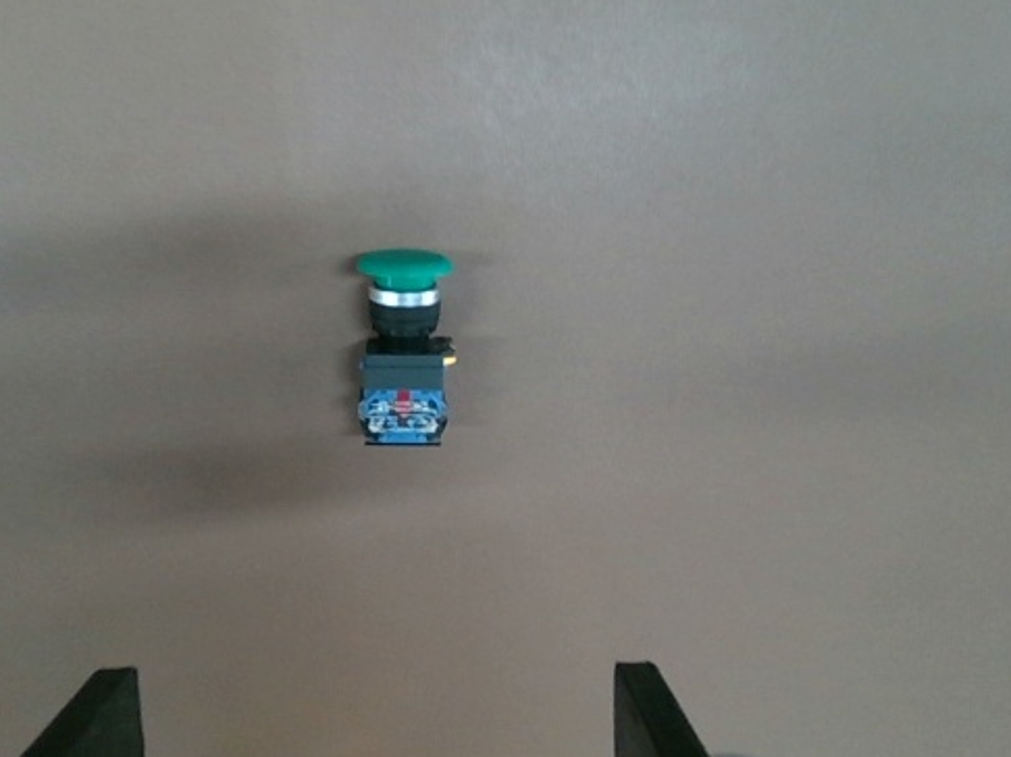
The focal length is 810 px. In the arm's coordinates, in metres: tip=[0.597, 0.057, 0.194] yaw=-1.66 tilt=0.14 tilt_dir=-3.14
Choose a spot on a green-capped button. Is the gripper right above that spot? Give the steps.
Green-capped button: at (400, 269)
Spot straight below the gripper: (394, 426)
Offset right in the image ≈ 0.004 m
Offset up in the image ≈ 0.065 m
Image right, in the arm's axes = (cos(yaw), sin(yaw)) = (cos(-1.66), sin(-1.66)) = (-0.089, -0.996)
Image up, in the arm's axes = (-sin(yaw), cos(yaw)) = (0.996, -0.089)
Move = offset right * image right + offset up * image up = 0.004 * (-0.089, -0.996) + 0.065 * (0.996, -0.089) = (0.064, -0.010) m
New position = tip + move = (0.597, 0.057) + (0.064, -0.010) = (0.661, 0.047) m
Length of the move = sqrt(0.064^2 + (-0.010)^2) = 0.065 m
Lined up (within 0.02 m)? 0.065 >= 0.02, so no
